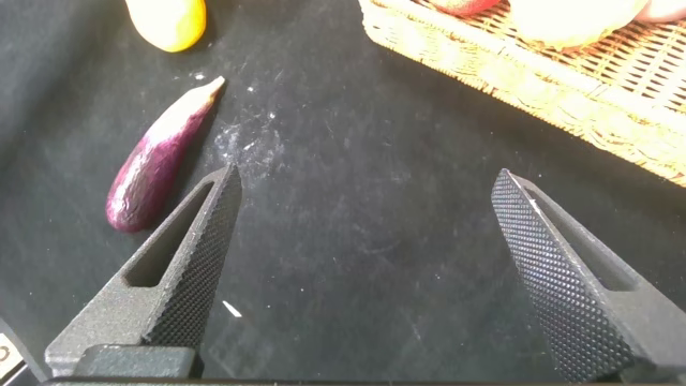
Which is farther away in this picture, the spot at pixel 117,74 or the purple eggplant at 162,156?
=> The spot at pixel 117,74.
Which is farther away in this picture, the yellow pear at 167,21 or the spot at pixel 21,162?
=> The spot at pixel 21,162.
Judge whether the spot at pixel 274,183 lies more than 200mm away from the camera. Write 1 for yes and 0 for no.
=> 1
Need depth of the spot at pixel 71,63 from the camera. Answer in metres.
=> Around 0.422m.
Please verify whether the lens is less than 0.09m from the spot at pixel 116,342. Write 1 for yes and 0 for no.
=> 1
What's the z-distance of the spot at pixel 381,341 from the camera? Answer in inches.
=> Around 10.5in.
